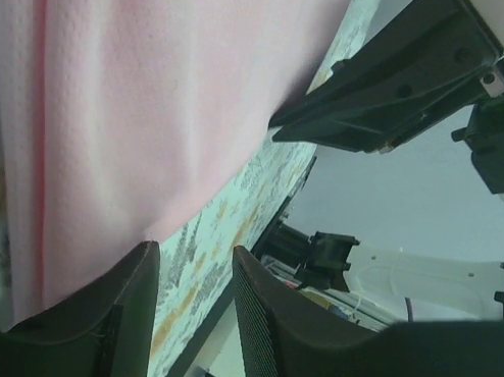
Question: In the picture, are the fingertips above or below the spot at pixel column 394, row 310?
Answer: Above.

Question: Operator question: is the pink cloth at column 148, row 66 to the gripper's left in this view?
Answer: yes

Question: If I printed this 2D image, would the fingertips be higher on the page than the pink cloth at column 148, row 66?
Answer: No.

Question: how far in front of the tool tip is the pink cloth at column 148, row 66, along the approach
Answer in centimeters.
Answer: Roughly 1.2 centimetres.

